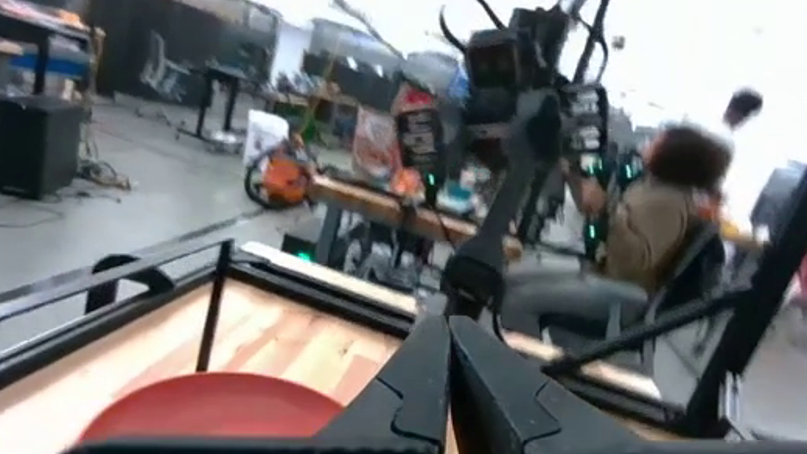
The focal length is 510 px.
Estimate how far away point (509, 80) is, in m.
0.440
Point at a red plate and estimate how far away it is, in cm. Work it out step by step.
Position in the image: (241, 405)
Endpoints: (109, 407), (337, 403)
Size in the image = √((337 - 109)² + (407 - 403)²) = 228 px
True size ≈ 16.1 cm
Depth = focal length × true size / size in the image = 510 × 16.1 / 228 = 36.0 cm
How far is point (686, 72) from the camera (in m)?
3.959
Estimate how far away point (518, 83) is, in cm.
44.0
